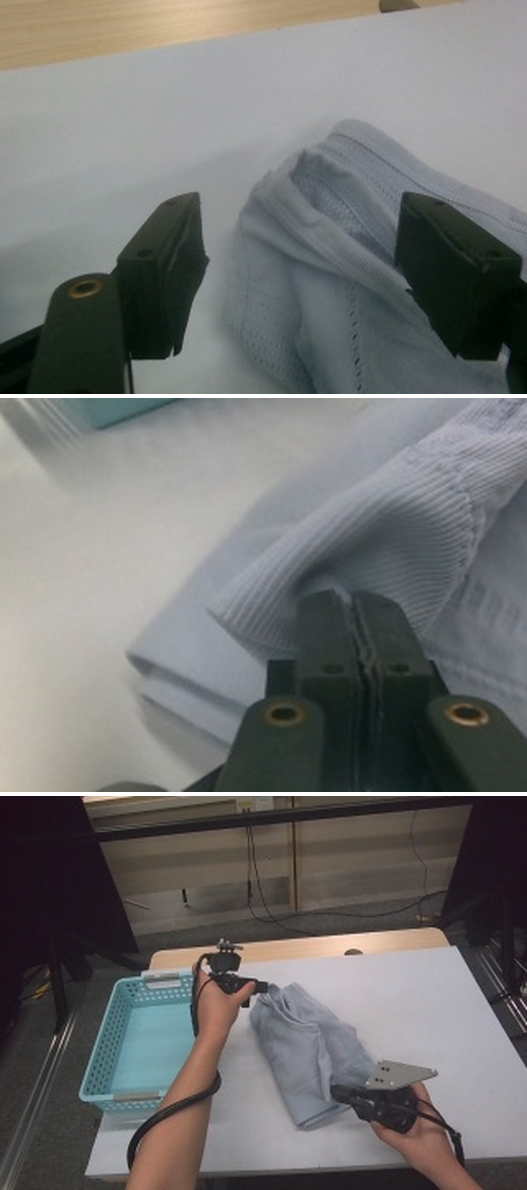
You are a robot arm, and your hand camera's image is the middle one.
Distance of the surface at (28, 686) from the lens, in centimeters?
Approximately 18.8 cm

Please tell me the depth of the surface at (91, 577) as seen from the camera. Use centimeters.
Approximately 22.2 cm

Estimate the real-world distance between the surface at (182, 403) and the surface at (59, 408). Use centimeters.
Approximately 8.1 cm

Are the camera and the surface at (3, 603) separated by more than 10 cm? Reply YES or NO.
YES

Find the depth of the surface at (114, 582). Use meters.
Approximately 0.218 m

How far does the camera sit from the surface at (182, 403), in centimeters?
Approximately 32.0 cm

